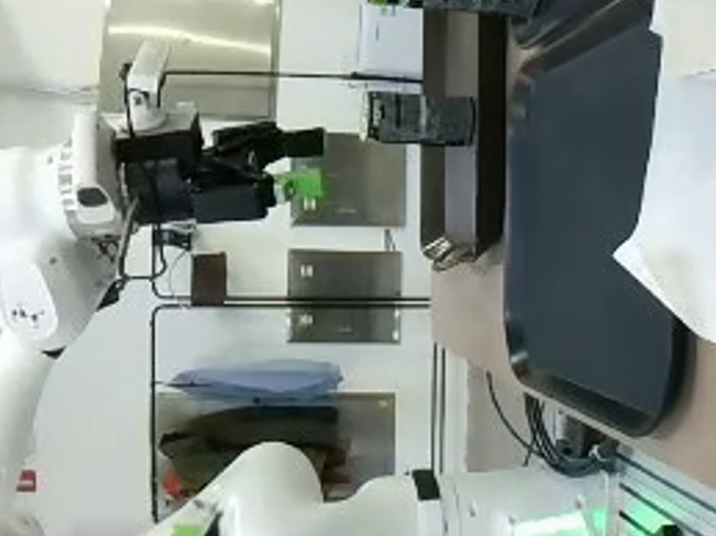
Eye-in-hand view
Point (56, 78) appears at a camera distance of 3.64 m.
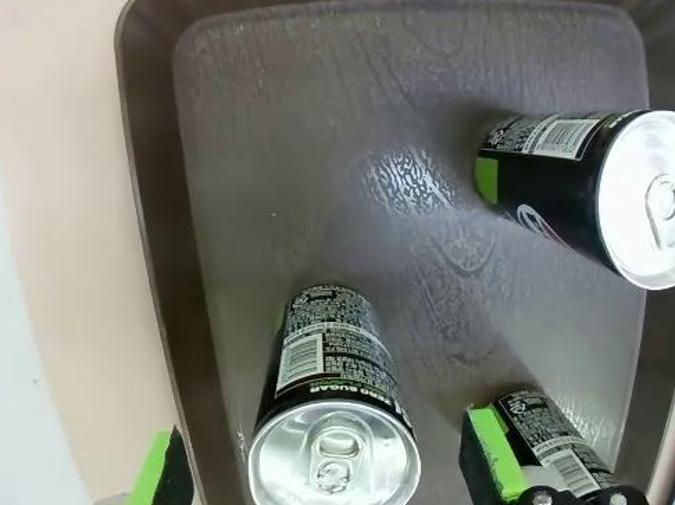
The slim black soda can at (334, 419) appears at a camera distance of 0.13 m.
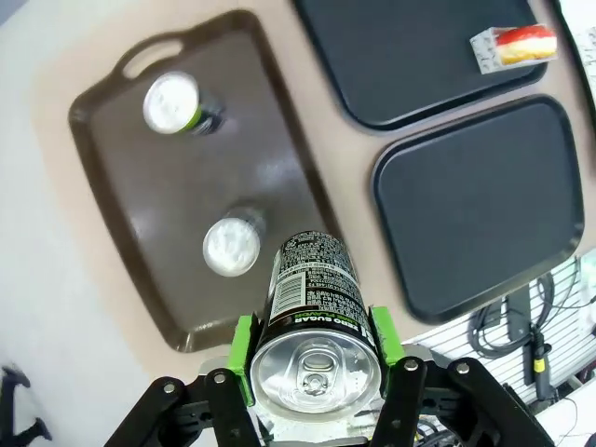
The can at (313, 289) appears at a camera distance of 0.14 m.
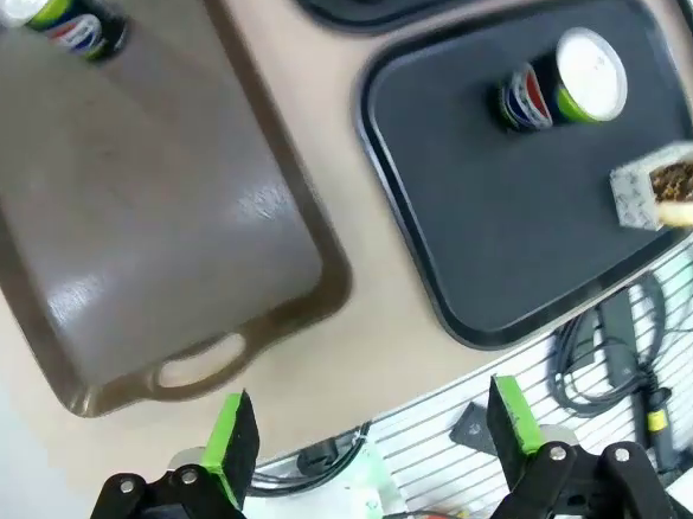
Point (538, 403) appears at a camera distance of 0.55 m.
